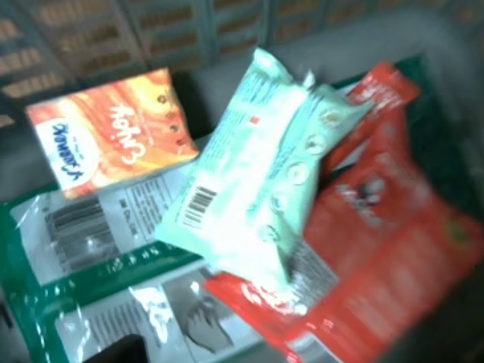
Does the orange packet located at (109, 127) need to be pushed right or left to be horizontally centred in the photo?
Right

Would the gripper's fingertips pass the orange packet on a forward move of 7 cm?
No

